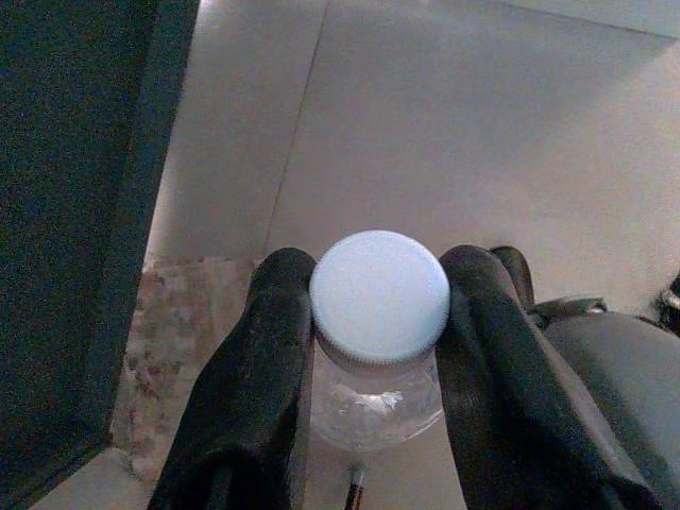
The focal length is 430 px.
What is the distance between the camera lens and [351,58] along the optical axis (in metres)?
0.63

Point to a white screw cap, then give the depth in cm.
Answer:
(378, 295), 8.5 cm

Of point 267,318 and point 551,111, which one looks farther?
point 551,111

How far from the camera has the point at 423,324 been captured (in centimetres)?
8.2

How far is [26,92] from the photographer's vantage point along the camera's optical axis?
0.44 meters

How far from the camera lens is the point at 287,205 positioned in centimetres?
67.8

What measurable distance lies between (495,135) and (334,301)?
1.922 feet

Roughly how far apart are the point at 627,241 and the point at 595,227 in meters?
0.04

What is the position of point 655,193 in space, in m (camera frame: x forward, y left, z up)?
(0.573, -0.413, 0.077)

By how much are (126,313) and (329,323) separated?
72.8 cm

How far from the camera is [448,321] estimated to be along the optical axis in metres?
0.08

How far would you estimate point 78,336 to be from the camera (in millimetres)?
645

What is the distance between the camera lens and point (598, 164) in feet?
1.91

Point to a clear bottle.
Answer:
(374, 397)

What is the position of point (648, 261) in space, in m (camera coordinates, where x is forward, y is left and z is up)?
(0.580, -0.410, -0.014)

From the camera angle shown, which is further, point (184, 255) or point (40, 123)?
point (184, 255)

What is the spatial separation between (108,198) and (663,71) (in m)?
0.78

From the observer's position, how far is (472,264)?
9.2cm

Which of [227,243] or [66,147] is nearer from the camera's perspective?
[66,147]
